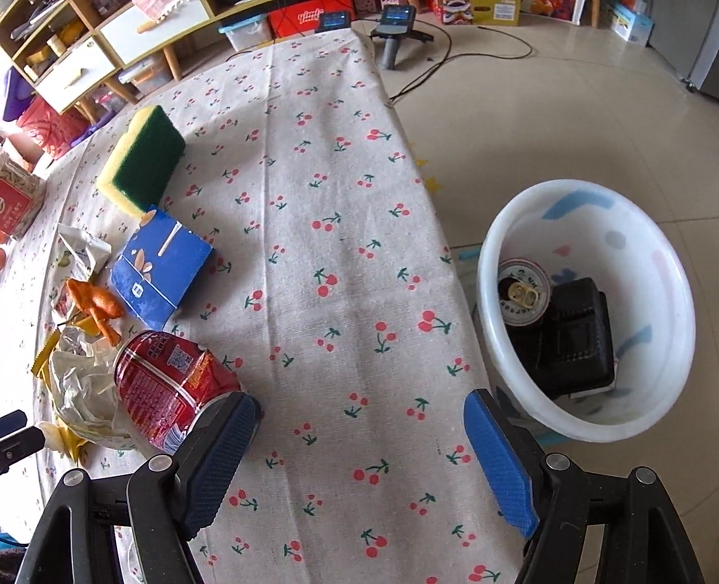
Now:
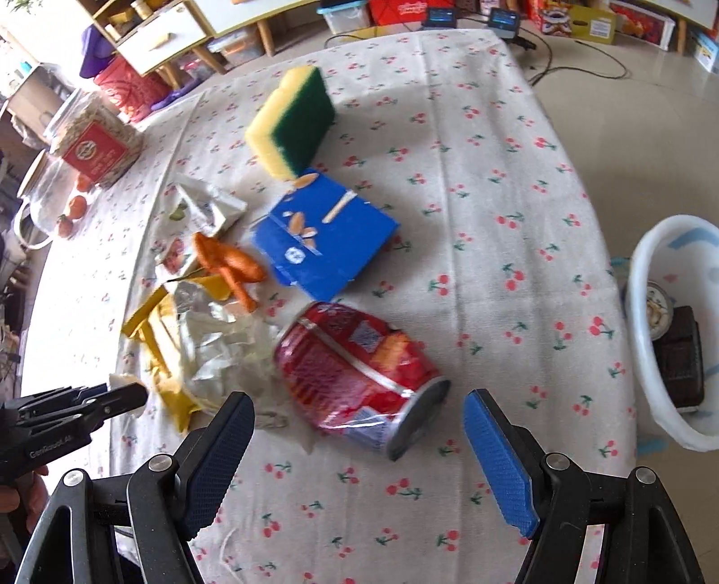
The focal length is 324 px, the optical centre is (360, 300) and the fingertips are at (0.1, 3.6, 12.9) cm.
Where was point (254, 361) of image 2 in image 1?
[106, 389]
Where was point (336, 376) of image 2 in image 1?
[160, 397]
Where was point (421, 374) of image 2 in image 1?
[211, 391]
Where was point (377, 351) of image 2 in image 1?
[188, 372]
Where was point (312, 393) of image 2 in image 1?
[142, 414]
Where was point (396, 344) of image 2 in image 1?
[201, 364]
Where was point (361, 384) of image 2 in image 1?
[175, 403]
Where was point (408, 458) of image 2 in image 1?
[241, 471]
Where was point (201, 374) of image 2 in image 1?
[65, 404]
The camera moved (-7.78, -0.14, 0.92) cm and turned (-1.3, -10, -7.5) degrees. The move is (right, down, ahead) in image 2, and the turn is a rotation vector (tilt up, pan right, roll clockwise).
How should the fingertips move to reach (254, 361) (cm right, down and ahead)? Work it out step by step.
In image 1: (106, 389)
Lens distortion: too large to triangulate
Estimated depth ≈ 15.6 cm
Right of the camera ≈ -5.3 cm
Down from the camera ≈ 3.1 cm
Offset = (right, down, depth) − fingertips = (-5.3, 3.1, 15.6) − (0.1, 3.6, 12.9) = (-5.4, -0.5, 2.7) cm
If I closed now, would that point be between the fingertips? no
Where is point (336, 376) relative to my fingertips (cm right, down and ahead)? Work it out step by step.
In image 1: (160, 397)
Lens distortion: too large to triangulate
Estimated depth ≈ 15.6 cm
Right of the camera = (x − centre x) × depth / focal length = (336 − 360) × 15.6 / 324 = -1.2 cm
Down from the camera = (y − centre y) × depth / focal length = (376 − 300) × 15.6 / 324 = 3.7 cm
Offset = (right, down, depth) − fingertips = (-1.2, 3.7, 15.6) − (0.1, 3.6, 12.9) = (-1.3, 0.1, 2.7) cm
If I closed now, would that point be between the fingertips? no
